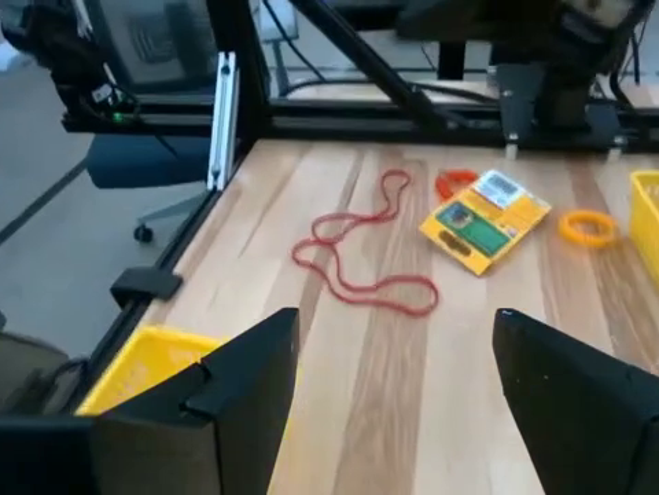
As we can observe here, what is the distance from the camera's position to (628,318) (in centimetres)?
32.1

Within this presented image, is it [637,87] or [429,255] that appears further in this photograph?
[637,87]

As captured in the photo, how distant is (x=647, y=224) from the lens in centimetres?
33.5

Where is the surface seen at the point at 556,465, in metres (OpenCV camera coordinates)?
(0.040, 0.039, 0.076)

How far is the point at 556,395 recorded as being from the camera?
0.075 metres

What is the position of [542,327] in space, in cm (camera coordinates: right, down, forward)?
(4.4, 1.7, 8.9)

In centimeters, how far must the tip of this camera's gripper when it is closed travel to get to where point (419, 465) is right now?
19.6

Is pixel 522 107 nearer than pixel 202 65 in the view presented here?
Yes

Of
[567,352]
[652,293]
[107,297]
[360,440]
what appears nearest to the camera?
[567,352]

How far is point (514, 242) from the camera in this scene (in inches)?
14.91

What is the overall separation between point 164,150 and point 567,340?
1.265m

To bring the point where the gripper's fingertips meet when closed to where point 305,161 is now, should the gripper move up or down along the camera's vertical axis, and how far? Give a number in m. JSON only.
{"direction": "up", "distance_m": 0.119}

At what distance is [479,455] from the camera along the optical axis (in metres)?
0.264

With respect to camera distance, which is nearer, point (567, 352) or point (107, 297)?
point (567, 352)

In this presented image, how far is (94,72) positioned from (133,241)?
1.286 m

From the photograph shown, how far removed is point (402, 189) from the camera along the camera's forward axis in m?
0.465

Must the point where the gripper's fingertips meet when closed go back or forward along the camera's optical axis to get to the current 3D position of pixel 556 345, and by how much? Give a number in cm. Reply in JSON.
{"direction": "back", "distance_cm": 2.9}

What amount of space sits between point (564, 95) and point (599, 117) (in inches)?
2.59

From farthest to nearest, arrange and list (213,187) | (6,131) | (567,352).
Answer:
(6,131)
(213,187)
(567,352)

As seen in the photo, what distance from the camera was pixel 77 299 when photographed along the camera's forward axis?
1.581 meters

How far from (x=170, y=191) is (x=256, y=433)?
2.049 metres

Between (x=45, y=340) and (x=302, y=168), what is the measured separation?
1.348 m

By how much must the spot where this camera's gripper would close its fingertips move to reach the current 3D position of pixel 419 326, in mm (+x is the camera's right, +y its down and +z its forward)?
(53, 42, 230)

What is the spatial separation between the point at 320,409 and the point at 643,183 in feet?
1.039

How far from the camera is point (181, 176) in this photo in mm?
1227

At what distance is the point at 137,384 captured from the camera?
28.8 cm

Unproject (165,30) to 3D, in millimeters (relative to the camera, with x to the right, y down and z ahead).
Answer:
(-521, -690, 1447)
